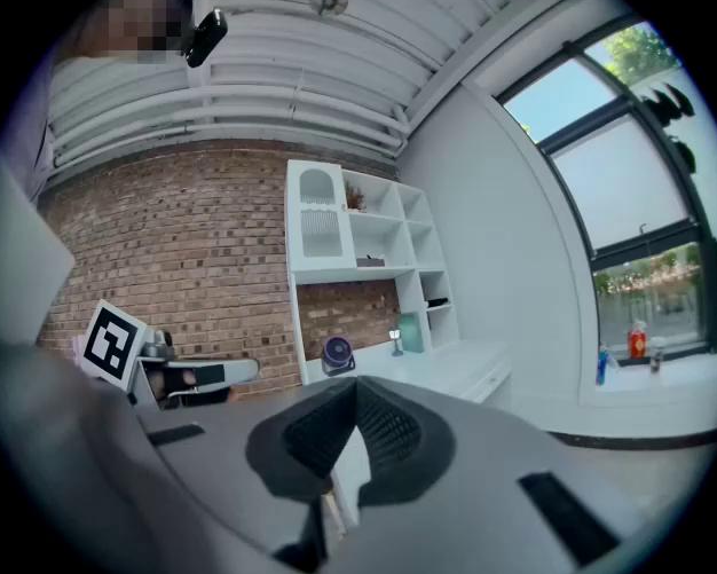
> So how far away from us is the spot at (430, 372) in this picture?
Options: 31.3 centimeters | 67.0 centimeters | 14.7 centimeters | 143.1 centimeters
67.0 centimeters
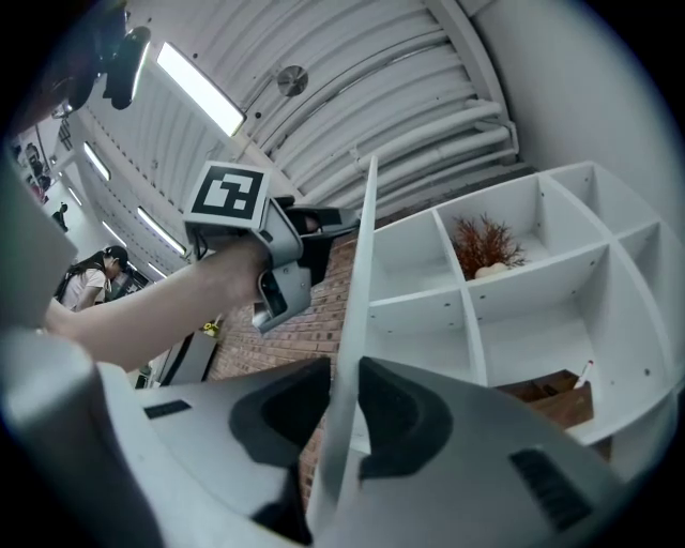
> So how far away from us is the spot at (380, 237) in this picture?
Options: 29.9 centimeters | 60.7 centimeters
60.7 centimeters
